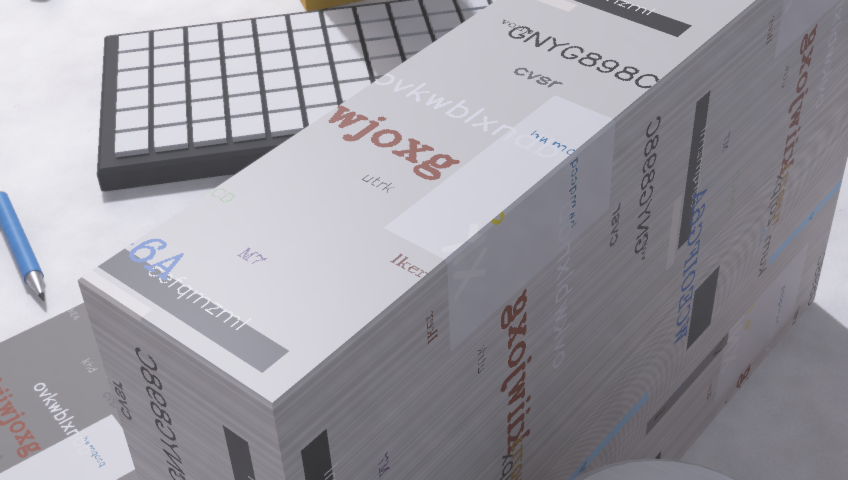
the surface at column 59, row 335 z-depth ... 0.49 meters
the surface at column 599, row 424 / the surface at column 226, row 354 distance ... 0.16 meters
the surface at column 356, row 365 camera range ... 0.24 meters
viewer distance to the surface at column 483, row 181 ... 0.28 meters
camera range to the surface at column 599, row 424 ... 0.37 meters
